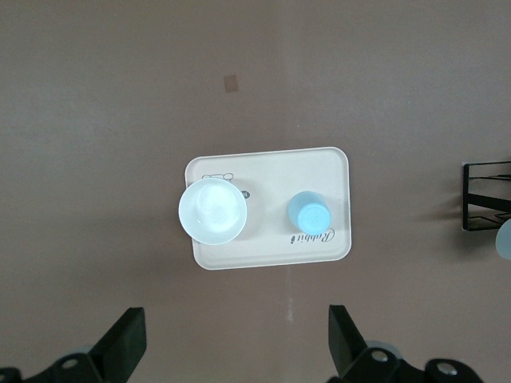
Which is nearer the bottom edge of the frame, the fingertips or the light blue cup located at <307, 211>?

The fingertips are closer to the bottom edge than the light blue cup located at <307, 211>.

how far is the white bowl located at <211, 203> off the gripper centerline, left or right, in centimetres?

7.6cm left, more or less.

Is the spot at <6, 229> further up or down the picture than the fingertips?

In the picture, the spot at <6, 229> appears further up.

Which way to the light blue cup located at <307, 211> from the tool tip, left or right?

Right.

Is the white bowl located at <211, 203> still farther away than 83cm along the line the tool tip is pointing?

no

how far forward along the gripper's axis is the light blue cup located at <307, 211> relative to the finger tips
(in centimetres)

Roughly 34.3cm.

